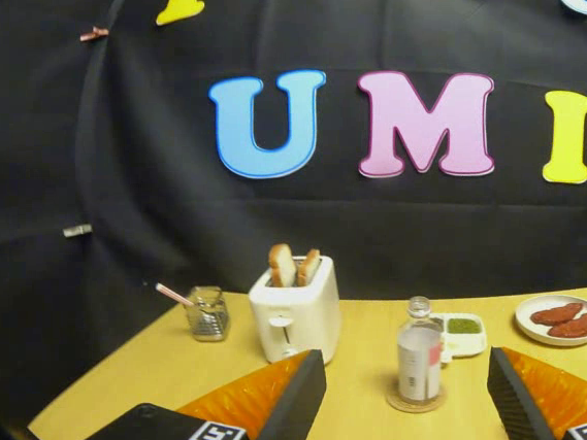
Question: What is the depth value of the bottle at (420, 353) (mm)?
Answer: 367 mm.

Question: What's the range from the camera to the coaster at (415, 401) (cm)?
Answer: 39.2 cm.

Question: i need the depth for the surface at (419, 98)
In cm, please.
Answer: 76.2 cm.

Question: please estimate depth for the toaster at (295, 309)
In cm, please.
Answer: 50.3 cm.

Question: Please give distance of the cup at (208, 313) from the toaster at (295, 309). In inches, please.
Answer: 9.4 in.

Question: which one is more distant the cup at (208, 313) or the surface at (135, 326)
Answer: The surface at (135, 326).

